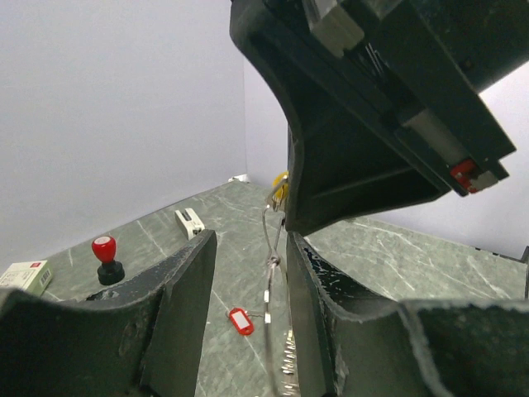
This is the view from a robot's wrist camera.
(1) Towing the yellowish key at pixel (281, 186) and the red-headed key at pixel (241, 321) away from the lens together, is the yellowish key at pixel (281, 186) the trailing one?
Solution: yes
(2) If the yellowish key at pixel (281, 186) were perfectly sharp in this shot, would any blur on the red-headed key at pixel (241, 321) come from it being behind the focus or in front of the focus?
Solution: behind the focus
